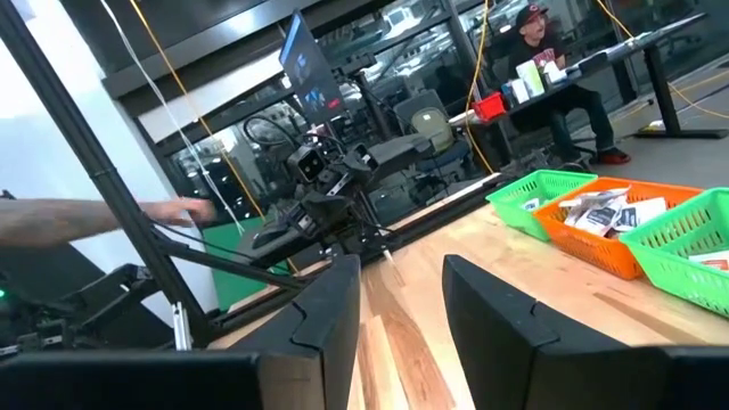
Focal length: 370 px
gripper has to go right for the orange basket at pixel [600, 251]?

yes

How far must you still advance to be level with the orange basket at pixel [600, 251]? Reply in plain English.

The along-axis distance from the fingertips to the orange basket at pixel [600, 251] works out to 0.254 m.

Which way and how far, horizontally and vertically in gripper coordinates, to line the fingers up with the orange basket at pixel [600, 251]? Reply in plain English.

Aligning the claw with the orange basket at pixel [600, 251] in the gripper frame takes 0.233 m right and 0.128 m down.

